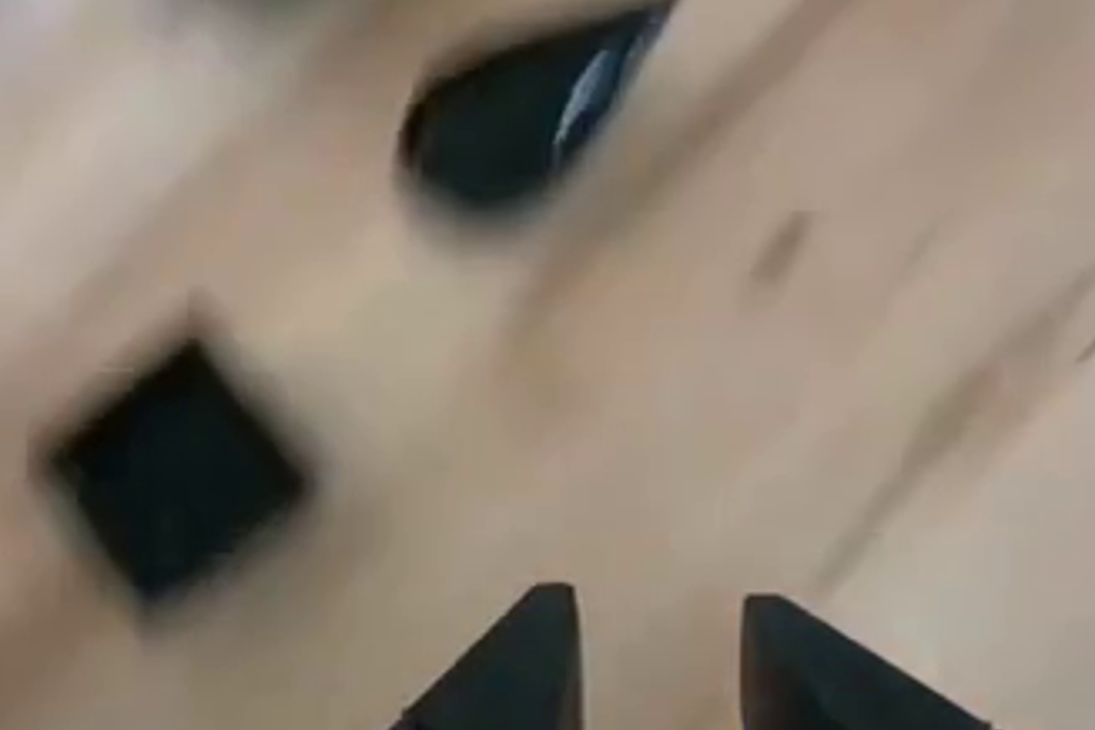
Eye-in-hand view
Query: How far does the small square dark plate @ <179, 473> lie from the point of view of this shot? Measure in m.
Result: ~0.29 m.
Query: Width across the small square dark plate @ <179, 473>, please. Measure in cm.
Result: ~5 cm.
